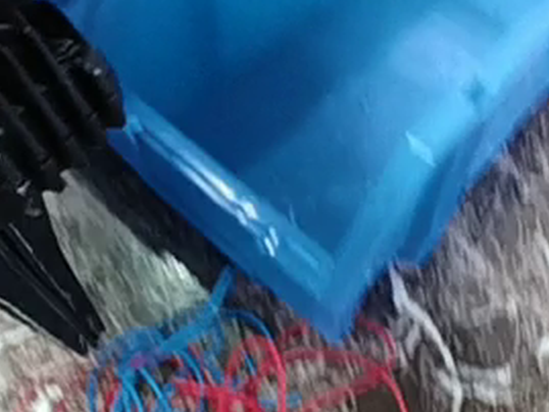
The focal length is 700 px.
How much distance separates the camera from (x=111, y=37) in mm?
273

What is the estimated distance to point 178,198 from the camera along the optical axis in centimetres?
28.6

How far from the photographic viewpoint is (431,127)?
204 millimetres

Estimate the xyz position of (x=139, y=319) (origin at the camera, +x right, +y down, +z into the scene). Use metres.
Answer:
(-0.057, 0.048, 0.292)

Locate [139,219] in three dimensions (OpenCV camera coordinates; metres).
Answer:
(-0.062, 0.006, 0.318)

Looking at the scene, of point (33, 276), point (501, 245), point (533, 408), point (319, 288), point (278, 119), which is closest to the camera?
point (33, 276)

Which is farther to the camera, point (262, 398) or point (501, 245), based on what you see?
point (501, 245)

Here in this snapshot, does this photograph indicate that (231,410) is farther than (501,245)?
No

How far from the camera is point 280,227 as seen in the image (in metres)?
0.251

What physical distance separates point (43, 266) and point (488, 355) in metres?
0.187

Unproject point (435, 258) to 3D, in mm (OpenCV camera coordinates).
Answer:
(72, 23, 306)

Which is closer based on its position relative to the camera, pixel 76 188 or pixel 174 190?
pixel 174 190

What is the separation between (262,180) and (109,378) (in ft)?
0.373

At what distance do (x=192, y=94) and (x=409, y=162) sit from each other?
16.3 centimetres

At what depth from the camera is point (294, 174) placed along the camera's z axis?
0.326 meters

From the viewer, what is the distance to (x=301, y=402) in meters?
0.274

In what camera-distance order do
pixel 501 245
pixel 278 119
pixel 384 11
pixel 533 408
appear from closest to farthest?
pixel 533 408 < pixel 501 245 < pixel 278 119 < pixel 384 11

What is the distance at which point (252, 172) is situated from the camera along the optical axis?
327mm

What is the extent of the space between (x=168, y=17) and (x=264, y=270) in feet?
0.381

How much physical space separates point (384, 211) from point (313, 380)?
0.317 ft

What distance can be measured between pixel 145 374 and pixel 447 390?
123mm

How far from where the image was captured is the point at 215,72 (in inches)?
13.49

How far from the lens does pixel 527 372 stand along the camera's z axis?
27.8 centimetres
